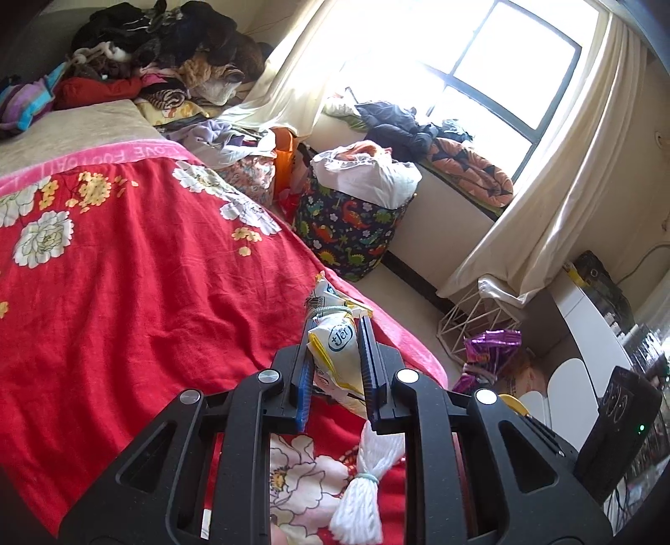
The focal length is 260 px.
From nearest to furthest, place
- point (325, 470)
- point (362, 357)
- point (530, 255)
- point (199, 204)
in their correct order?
point (362, 357) < point (325, 470) < point (199, 204) < point (530, 255)

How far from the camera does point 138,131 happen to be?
1.749ft

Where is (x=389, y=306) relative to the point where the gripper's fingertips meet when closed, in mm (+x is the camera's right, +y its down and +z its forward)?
(284, 169, 1180)

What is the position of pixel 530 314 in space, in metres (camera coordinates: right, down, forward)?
(1.117, 0.269, 1.138)

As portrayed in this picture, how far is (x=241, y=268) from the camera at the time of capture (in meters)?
0.303

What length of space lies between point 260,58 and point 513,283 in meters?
2.026

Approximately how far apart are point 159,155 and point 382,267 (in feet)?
4.403

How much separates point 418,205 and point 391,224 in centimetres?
32.7

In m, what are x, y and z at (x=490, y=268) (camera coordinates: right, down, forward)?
(0.791, 0.006, 1.142)

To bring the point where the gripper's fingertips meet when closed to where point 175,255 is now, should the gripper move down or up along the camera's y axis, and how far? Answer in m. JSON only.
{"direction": "up", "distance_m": 0.048}

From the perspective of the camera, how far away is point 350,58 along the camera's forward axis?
1.446 m

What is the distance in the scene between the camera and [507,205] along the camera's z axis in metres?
1.124

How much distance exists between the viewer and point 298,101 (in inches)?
53.57

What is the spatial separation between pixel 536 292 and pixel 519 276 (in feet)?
0.448

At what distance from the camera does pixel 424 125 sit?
4.108 ft

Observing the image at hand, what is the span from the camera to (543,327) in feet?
3.630

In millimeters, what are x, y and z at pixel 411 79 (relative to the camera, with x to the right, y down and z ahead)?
(645, -1578, 1685)

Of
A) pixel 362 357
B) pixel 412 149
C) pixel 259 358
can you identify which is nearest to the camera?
pixel 362 357

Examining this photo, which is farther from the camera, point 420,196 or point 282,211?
point 282,211

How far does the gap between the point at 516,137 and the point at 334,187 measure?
1.618 meters

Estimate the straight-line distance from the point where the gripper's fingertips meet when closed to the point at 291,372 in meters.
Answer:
0.050

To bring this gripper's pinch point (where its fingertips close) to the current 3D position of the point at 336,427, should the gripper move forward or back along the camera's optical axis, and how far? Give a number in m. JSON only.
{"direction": "forward", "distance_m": 0.081}

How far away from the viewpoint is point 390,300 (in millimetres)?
1353

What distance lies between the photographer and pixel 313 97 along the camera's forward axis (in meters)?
1.350

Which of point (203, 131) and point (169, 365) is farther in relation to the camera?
point (203, 131)

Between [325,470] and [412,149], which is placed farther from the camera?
[412,149]

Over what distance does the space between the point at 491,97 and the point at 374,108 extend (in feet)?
3.476
